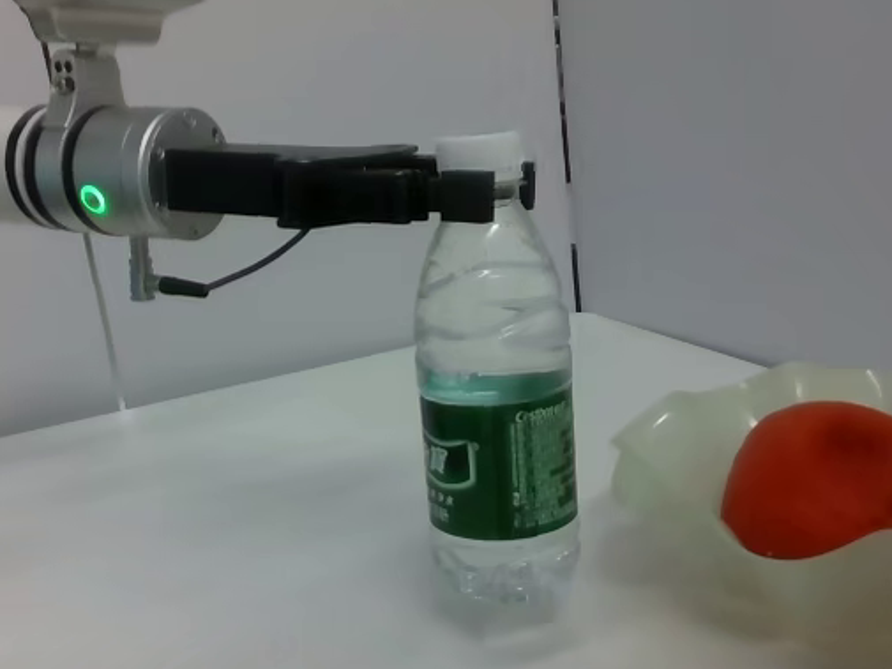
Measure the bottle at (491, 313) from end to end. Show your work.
Real size ≈ 18.3 cm
Edge pixels: (482, 136), (507, 603)
Size in pixels = √((507 − 482)² + (603 − 136)²) = 468 px
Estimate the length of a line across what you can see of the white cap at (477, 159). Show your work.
Real size ≈ 3.2 cm
Edge pixels: (439, 163), (525, 155)
Size in pixels = √((525 − 439)² + (163 − 155)²) = 86 px
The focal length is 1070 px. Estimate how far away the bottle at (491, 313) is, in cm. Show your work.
Distance from the camera = focal length × real size ÷ size in pixels = 1070 × 18.3 ÷ 468 = 41.8 cm
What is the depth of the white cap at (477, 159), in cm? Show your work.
Distance from the camera = focal length × real size ÷ size in pixels = 1070 × 3.2 ÷ 86 = 39.8 cm
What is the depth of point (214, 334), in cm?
86.6
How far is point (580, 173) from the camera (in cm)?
90.8
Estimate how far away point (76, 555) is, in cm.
57.7
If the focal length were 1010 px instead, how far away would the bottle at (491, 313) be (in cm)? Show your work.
Distance from the camera = focal length × real size ÷ size in pixels = 1010 × 18.3 ÷ 468 = 39.5 cm
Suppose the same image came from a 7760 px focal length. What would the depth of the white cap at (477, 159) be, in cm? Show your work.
Distance from the camera = focal length × real size ÷ size in pixels = 7760 × 3.2 ÷ 86 = 288.7 cm
